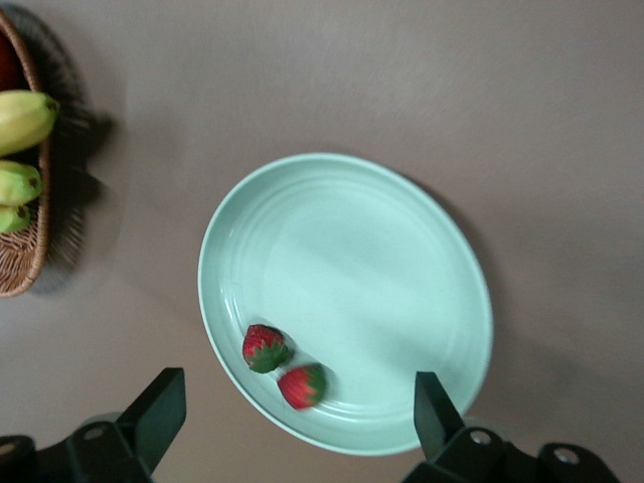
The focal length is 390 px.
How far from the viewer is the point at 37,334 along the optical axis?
437 millimetres

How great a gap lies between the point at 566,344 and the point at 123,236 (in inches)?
13.50

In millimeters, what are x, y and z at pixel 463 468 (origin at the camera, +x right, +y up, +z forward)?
(32, -52, 90)

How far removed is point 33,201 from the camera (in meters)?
0.334

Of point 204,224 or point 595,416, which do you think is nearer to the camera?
point 595,416

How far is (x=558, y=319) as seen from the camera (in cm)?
21.4

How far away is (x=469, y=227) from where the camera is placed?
0.223 m

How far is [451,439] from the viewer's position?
0.110 m

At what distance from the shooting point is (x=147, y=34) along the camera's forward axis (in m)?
0.284

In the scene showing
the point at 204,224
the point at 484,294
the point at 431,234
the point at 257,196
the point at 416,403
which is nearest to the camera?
the point at 416,403

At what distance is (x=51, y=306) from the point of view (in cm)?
41.2

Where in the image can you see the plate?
(382,261)

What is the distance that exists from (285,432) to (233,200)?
193 mm

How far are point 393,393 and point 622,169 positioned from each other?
0.592 feet

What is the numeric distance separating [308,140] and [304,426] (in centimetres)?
19.9

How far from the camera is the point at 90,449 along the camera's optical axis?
97 millimetres

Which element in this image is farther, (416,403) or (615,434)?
(615,434)

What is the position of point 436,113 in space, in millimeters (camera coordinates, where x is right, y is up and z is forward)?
(62, 74, 217)
